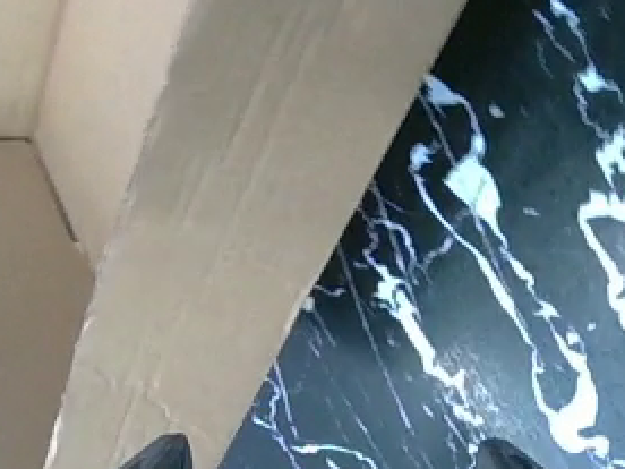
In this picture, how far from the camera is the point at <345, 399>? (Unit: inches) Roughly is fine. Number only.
12

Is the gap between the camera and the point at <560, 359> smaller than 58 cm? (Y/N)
Y

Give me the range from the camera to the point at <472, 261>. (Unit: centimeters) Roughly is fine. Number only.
27

